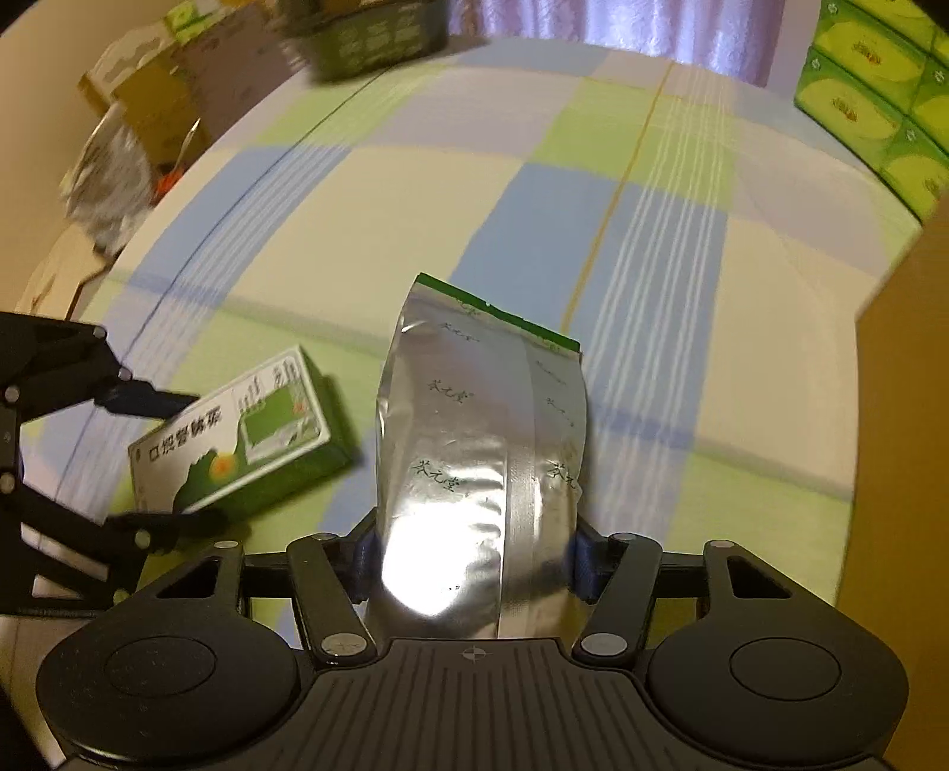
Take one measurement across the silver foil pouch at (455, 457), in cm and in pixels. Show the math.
Real size ≈ 6.0 cm
Edges: (376, 454), (584, 462)
Apparent size = sqrt((584 - 376)^2 + (462 - 454)^2) = 208 px
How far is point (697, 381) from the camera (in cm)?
19.6
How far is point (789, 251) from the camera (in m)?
0.222
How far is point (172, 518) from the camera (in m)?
0.151
